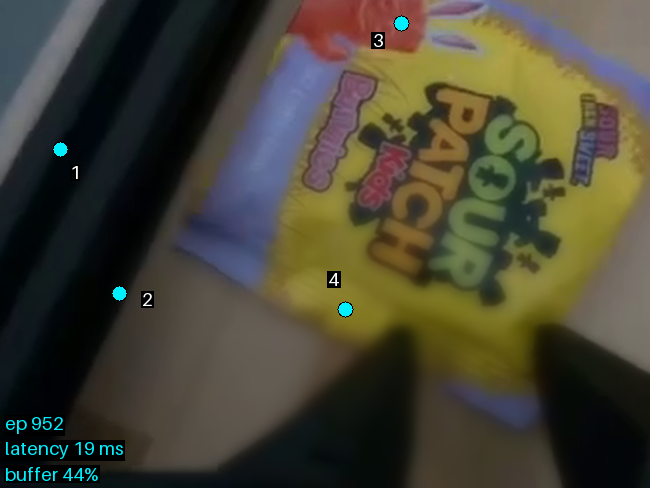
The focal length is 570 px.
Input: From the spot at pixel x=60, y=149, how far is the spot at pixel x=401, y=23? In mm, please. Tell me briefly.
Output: I get 66 mm.
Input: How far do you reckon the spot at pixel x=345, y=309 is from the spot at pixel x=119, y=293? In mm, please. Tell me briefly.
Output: About 43 mm, straight-line.
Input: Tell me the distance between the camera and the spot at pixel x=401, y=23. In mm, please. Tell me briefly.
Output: About 111 mm.
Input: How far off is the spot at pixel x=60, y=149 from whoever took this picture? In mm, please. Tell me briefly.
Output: About 104 mm.
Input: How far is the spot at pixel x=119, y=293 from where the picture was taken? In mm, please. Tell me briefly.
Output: Depth: 111 mm.
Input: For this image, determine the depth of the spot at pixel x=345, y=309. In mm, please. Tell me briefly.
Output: Its depth is about 100 mm.
